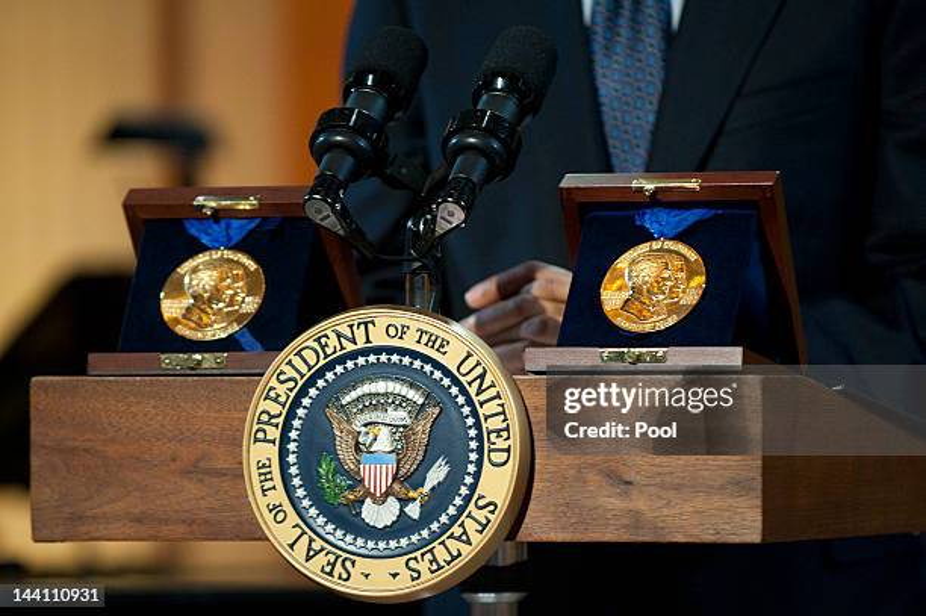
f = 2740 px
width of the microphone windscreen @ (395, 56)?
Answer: I'd estimate 0.05 m.
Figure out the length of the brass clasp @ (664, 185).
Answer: It comes to about 0.05 m.
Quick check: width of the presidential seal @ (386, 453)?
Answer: Roughly 0.20 m.
